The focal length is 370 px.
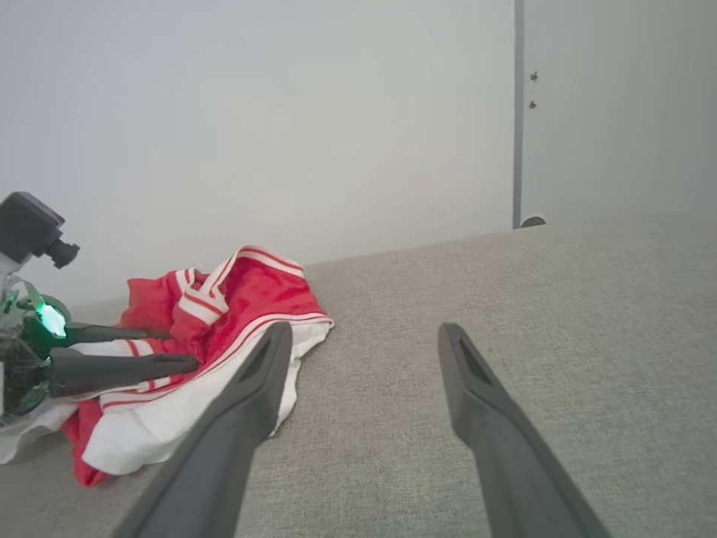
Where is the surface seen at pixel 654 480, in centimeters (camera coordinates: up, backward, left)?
(-9.4, -16.1, -13.2)

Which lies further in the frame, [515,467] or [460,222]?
[460,222]

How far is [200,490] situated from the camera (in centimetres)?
6.5

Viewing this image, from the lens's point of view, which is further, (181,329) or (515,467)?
(181,329)

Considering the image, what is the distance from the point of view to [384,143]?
0.540 m

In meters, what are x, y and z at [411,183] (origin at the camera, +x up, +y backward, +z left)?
(0.130, -0.566, -0.080)

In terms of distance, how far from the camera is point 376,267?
37.6 centimetres

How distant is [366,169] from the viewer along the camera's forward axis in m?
0.556

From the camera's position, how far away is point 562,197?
1.960 ft

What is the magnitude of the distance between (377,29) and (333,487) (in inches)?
20.13

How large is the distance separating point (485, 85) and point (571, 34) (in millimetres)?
131

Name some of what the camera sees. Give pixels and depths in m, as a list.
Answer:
- garment [241, 298]: 0.309 m
- pale wall [255, 113]: 0.520 m

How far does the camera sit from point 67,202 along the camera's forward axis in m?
0.570

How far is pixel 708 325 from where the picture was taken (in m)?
0.229

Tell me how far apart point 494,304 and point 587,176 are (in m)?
0.429

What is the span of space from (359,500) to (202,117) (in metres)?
0.522

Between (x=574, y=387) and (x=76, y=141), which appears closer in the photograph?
(x=574, y=387)

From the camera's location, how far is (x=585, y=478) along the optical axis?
167 millimetres
